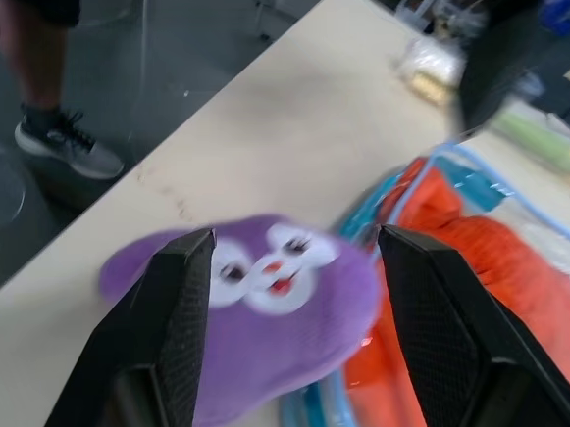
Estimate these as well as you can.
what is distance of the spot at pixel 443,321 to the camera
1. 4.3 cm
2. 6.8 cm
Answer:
2.
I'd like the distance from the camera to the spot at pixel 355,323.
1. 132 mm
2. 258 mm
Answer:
1.
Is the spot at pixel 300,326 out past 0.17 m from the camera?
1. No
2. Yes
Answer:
1.
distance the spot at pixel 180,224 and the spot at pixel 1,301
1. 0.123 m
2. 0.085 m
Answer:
2.
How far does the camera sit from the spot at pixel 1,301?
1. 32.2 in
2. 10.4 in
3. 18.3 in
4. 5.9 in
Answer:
4.
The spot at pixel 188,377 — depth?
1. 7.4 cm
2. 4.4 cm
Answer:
1.
